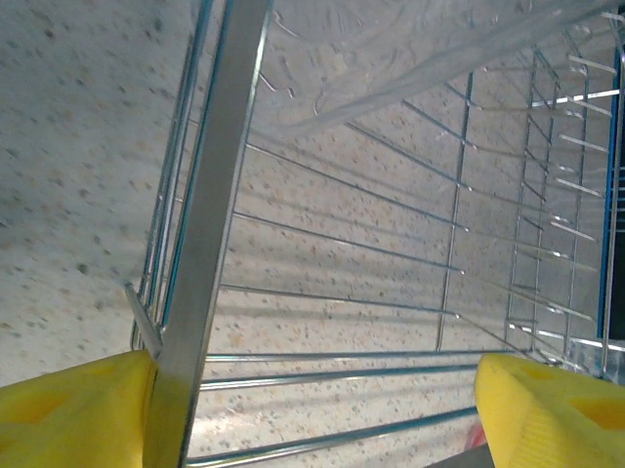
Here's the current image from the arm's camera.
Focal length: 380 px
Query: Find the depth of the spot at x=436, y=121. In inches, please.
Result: Somewhere near 11.5 in.
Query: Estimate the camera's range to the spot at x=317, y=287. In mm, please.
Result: It's about 220 mm away.
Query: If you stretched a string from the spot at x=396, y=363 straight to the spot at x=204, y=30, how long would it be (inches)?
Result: Around 9.3 in, point to point.
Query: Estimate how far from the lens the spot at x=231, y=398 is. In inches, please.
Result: The depth is 7.3 in.
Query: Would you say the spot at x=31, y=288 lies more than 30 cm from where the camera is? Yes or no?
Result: no
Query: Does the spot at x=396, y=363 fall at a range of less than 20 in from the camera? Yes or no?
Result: yes
